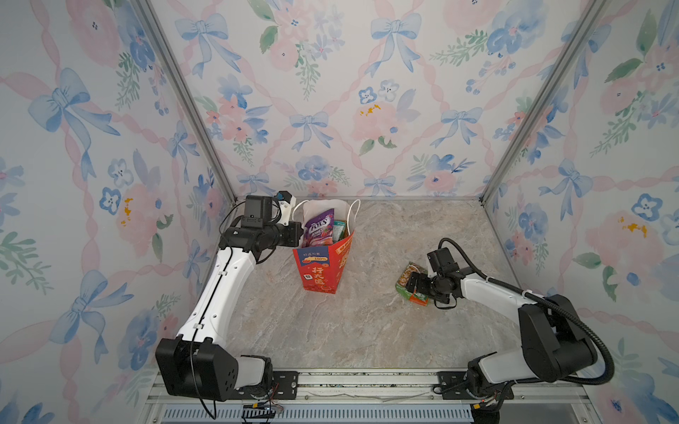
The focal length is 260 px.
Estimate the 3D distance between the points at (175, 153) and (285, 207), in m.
0.458
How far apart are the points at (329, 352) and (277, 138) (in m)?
0.795
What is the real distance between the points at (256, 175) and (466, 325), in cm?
101.1
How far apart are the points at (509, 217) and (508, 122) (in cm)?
37.3
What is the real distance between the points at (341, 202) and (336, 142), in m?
0.323
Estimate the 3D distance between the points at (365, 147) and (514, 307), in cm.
77.7
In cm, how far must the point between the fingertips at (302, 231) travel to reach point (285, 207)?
11.4
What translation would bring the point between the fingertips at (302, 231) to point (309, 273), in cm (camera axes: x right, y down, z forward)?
1.4, 13.6, 5.1
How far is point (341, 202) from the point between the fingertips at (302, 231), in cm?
16.2
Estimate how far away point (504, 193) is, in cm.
113.9
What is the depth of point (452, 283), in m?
0.671
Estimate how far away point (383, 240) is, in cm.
108.9
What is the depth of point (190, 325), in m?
0.420
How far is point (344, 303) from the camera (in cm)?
91.3
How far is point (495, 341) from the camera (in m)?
0.836
